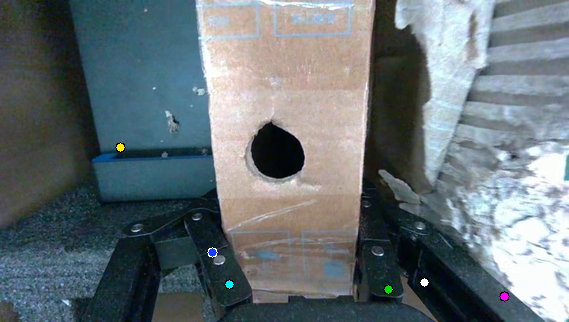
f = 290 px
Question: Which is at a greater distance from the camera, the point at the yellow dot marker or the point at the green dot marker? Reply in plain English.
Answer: The point at the yellow dot marker is the farther one.

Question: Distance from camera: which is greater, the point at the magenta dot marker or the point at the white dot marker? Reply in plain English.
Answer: The point at the white dot marker is more distant.

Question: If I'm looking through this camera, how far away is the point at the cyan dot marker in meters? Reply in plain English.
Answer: Somewhere near 0.079 metres.

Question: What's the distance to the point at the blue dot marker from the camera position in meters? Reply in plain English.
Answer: About 0.092 metres from the camera.

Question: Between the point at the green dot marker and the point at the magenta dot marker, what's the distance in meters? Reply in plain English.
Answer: Close to 0.031 metres.

